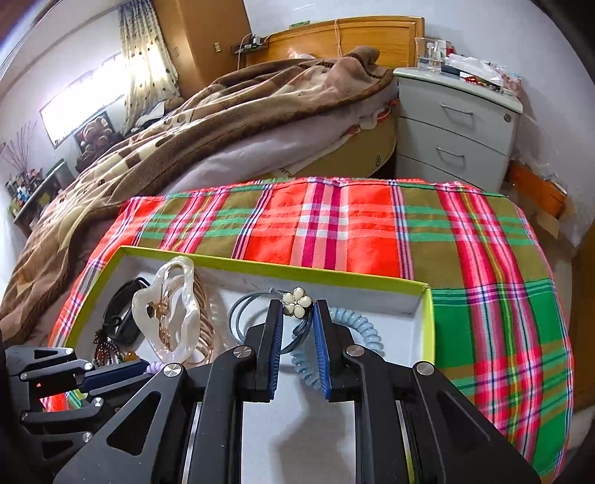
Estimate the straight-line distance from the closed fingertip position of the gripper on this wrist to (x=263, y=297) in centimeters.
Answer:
3.6

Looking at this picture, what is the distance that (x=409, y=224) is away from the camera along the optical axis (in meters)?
0.18

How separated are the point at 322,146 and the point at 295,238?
1.389 ft

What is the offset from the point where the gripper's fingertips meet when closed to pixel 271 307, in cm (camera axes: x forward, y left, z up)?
(-2.0, 1.3, 0.8)

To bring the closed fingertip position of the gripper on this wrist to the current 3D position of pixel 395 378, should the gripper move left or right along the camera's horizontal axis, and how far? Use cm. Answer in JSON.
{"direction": "right", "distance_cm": 3.4}

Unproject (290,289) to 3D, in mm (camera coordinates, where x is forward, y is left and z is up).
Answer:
(144, 3, -25)

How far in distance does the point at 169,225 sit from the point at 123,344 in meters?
0.15

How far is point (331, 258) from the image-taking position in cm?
17.1

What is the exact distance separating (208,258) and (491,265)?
0.22m

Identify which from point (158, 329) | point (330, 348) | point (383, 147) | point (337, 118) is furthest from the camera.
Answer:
point (383, 147)

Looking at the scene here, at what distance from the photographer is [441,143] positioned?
1.765 ft

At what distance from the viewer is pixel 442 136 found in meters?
0.52

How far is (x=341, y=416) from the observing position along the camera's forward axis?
10.0 cm

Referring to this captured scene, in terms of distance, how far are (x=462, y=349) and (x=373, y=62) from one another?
909mm

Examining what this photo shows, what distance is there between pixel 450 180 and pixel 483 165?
0.434ft

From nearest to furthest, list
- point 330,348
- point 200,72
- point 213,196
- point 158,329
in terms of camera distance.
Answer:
point 330,348
point 158,329
point 213,196
point 200,72

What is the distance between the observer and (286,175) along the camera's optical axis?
51.5 centimetres

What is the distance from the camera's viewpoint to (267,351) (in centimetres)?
8.0

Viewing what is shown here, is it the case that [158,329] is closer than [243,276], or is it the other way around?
[158,329]

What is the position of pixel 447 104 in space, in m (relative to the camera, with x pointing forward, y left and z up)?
(0.439, -0.424, 0.409)

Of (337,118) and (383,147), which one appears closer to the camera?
(337,118)

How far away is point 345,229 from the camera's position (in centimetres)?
18.6

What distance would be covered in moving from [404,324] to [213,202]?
23.0cm

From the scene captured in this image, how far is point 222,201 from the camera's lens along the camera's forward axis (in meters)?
0.25

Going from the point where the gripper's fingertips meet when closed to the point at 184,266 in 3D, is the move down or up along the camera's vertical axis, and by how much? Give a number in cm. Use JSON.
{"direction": "up", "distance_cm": 2.5}

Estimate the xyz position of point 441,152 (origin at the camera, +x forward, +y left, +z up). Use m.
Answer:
(0.556, -0.449, 0.301)

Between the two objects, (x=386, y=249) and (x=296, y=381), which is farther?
(x=386, y=249)
